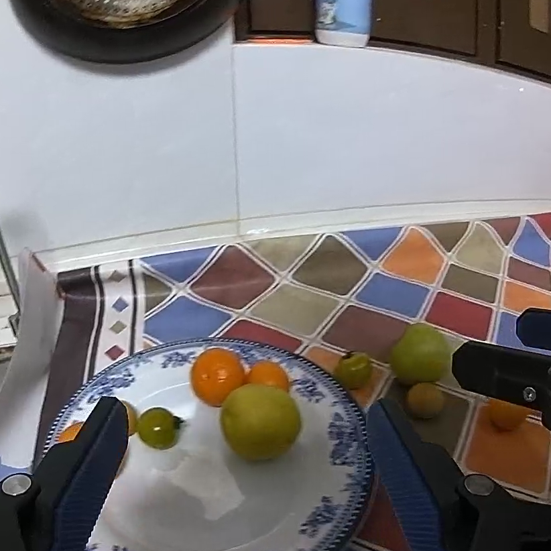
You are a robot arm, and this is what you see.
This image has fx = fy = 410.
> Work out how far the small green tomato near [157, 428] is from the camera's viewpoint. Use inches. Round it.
10 inches
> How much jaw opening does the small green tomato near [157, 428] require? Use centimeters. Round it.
3 centimeters
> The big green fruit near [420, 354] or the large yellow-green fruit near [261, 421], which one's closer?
the large yellow-green fruit
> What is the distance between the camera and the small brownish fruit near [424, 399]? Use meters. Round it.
0.27 meters
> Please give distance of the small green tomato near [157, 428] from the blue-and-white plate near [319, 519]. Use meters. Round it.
0.12 meters
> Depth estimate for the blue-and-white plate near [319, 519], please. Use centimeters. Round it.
21 centimeters
